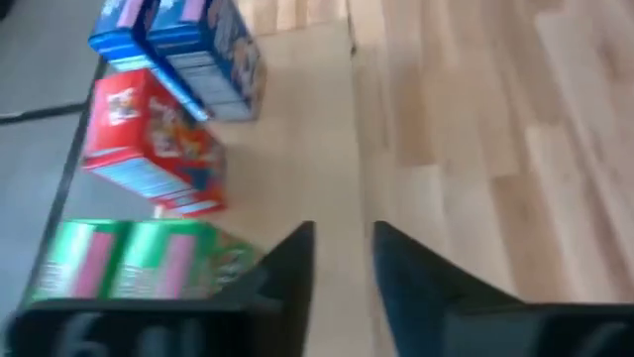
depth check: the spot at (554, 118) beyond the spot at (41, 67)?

nope

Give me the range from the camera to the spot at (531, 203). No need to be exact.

Approximately 288 millimeters.

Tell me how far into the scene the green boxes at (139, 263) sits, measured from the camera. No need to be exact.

Roughly 161 millimeters.

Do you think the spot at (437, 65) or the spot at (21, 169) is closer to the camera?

The spot at (437, 65), I think.

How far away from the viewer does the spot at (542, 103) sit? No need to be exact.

Around 322 millimeters.

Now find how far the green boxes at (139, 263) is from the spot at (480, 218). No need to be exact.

Looks like 273 millimeters.

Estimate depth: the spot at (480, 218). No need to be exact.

It's roughly 293 millimeters from the lens.

